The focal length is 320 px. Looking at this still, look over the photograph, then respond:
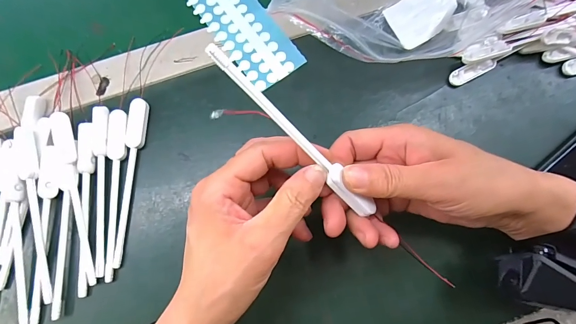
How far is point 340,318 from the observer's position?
262mm

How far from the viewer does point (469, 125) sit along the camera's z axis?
298 millimetres

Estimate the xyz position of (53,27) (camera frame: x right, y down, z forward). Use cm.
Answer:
(-23.2, -13.3, 32.2)

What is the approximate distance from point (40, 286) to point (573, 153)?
18.08 inches

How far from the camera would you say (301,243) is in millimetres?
277

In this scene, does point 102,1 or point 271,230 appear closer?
point 271,230

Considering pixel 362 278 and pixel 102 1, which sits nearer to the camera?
pixel 362 278

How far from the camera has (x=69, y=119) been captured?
0.282m

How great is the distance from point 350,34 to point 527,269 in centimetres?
21.7

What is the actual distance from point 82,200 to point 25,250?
0.059 metres

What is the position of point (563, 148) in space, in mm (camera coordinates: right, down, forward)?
(243, -12, 286)

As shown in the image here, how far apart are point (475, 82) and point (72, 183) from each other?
1.218 feet

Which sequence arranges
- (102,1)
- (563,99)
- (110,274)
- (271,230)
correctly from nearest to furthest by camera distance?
(271,230), (110,274), (563,99), (102,1)

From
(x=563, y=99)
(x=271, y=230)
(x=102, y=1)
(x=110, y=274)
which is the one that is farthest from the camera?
(x=102, y=1)

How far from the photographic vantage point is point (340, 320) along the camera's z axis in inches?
10.30

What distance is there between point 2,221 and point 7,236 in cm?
1.4

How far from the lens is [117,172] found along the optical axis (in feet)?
0.934

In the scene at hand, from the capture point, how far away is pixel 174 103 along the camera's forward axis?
0.996ft

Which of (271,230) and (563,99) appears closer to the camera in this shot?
(271,230)

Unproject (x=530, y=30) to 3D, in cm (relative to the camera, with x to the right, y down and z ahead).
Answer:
(22.1, -12.0, 29.7)

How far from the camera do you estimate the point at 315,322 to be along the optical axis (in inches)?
10.24

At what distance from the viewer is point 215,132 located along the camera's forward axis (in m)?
0.296

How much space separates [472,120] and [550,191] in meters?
0.113
